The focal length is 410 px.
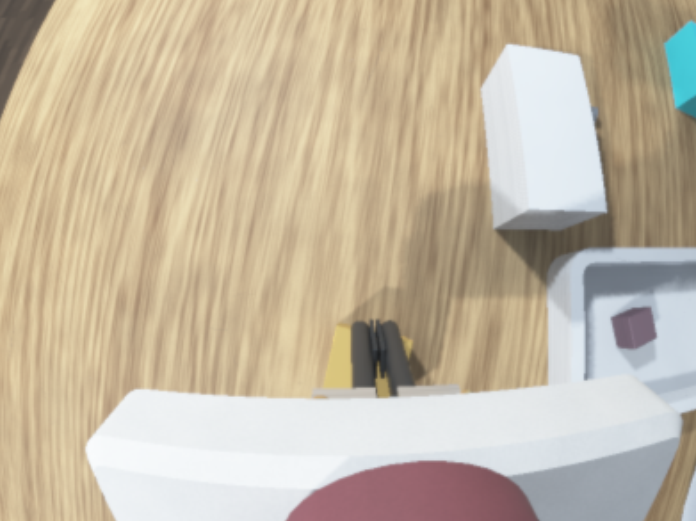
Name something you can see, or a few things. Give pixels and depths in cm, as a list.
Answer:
- block (540, 141): 17.0 cm
- tray (680, 310): 20.4 cm

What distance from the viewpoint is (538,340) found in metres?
0.21

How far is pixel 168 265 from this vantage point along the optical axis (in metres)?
0.21

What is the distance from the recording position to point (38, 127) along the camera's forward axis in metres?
0.23

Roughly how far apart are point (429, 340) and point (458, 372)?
2.3 centimetres

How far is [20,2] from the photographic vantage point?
1194mm

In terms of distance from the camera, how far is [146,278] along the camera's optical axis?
0.698ft

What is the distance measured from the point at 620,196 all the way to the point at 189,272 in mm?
259

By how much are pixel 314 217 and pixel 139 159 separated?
114 mm

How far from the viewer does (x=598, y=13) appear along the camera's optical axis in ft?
0.76

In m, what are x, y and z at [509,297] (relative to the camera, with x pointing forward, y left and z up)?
(0.210, -0.087, -0.020)

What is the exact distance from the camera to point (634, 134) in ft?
0.72

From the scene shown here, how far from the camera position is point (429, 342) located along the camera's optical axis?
0.682ft

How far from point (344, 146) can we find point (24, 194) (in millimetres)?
220

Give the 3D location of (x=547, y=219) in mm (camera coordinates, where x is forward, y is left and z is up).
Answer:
(187, -98, 20)
